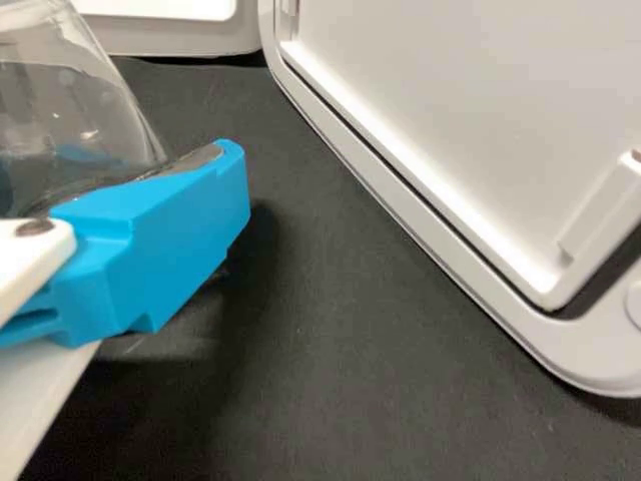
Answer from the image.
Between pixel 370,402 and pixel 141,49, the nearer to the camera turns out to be pixel 370,402.
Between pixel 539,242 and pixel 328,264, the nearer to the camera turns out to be pixel 539,242.
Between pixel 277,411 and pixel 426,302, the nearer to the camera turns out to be pixel 277,411.
